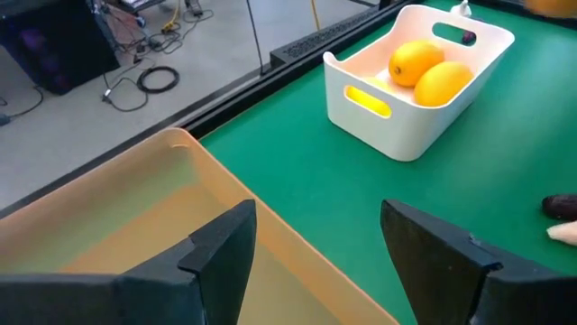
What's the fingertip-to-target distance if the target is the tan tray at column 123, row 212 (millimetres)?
232
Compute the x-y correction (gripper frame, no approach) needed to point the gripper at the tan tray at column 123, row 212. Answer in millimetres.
left by 167 / down by 78
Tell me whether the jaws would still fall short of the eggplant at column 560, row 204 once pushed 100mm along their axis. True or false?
true
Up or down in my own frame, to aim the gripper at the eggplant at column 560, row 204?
down
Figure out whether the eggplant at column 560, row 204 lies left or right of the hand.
right
